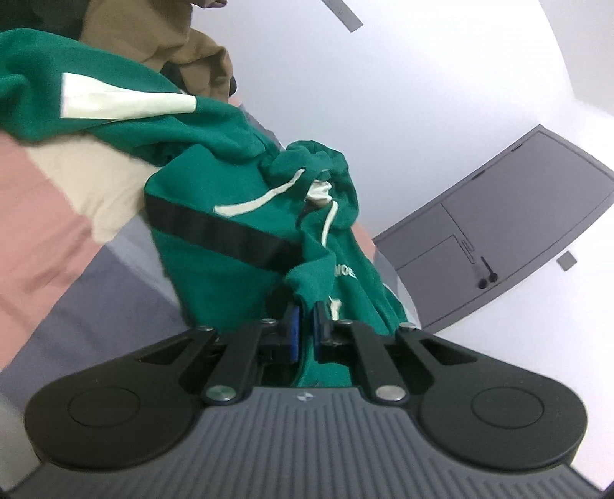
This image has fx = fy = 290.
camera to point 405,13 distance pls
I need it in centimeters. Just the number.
120.8
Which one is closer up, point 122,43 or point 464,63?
point 122,43
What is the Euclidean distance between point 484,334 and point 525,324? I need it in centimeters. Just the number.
22.4
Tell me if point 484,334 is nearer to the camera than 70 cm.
nope
